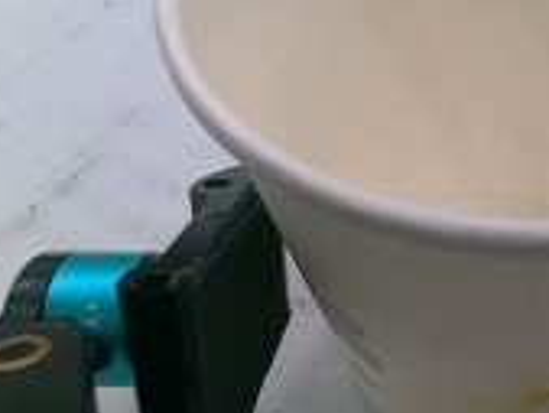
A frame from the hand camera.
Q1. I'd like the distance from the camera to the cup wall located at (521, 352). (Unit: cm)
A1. 5.8

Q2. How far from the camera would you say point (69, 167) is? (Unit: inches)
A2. 6.7

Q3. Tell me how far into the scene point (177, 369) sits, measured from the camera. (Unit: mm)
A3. 76

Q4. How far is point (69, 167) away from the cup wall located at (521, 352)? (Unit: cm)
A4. 13.1

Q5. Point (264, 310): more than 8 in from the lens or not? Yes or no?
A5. No

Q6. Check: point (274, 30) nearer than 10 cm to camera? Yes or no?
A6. Yes

